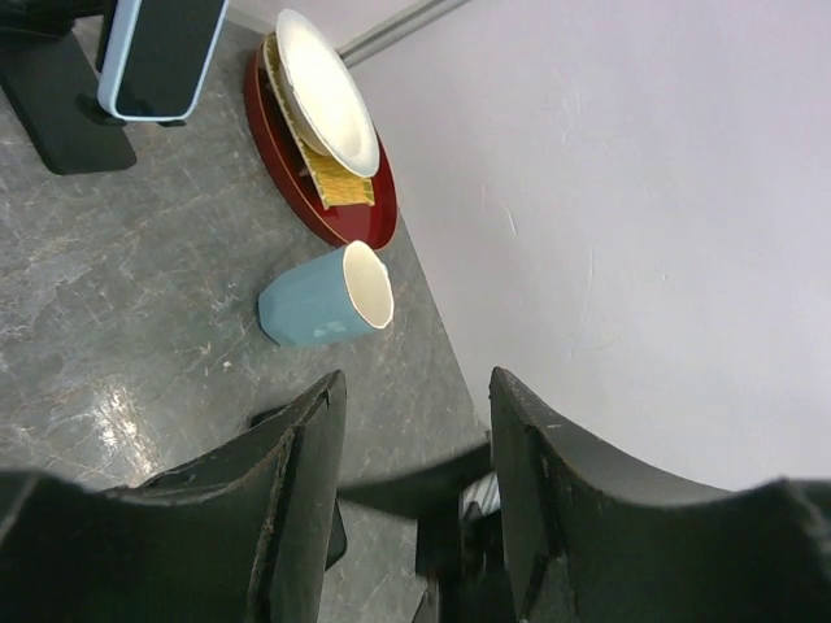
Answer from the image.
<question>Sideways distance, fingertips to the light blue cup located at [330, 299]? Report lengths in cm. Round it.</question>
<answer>left: 8</answer>
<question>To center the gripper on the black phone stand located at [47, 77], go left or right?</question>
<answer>left</answer>
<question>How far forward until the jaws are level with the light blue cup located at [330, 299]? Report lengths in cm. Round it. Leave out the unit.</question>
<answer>20</answer>
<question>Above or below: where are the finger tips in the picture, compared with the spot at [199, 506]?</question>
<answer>above</answer>
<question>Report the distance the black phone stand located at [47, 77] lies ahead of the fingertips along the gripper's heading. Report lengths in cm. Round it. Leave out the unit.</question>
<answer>27</answer>
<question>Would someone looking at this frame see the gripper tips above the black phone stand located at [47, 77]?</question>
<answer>no</answer>
